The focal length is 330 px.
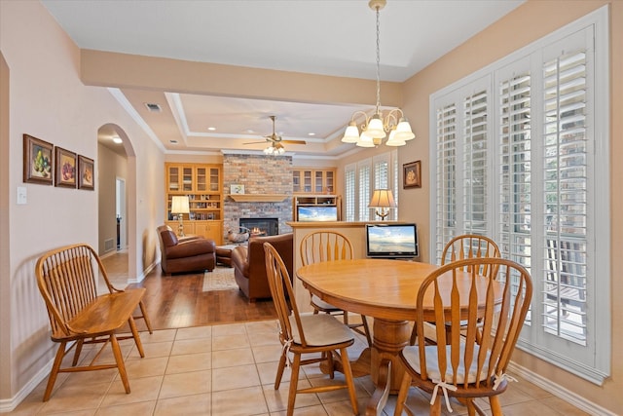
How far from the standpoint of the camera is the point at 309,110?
18.4 feet

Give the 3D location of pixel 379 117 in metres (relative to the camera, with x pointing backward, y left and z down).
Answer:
(-2.27, -0.46, -0.62)

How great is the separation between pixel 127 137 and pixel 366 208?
4.67 metres

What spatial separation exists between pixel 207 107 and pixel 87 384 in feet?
13.9

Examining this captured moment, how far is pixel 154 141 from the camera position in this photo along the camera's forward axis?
6645 mm

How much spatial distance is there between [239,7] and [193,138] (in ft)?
18.5

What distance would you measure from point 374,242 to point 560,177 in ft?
5.90

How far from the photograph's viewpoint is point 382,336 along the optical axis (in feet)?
6.91

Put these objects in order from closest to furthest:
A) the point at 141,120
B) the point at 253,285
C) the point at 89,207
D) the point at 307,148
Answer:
the point at 89,207, the point at 253,285, the point at 141,120, the point at 307,148

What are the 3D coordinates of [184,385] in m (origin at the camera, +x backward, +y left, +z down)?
(-2.29, 0.87, 1.21)

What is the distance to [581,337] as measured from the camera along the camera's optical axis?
2016mm

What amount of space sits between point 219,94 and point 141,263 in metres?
3.51

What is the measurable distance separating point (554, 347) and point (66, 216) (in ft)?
12.3

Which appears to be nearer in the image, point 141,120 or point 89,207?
point 89,207

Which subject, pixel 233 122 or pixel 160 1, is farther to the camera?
pixel 233 122

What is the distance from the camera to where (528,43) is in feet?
7.79

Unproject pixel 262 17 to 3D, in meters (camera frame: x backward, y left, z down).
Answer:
(-2.56, 0.38, -1.46)

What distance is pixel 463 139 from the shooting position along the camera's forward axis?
116 inches

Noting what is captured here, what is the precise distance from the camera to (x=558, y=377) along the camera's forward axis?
2.17 metres

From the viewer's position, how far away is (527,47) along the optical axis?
2373 mm

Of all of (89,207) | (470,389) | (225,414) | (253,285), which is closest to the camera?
(470,389)

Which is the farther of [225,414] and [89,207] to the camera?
[89,207]

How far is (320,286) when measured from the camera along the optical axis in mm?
1888
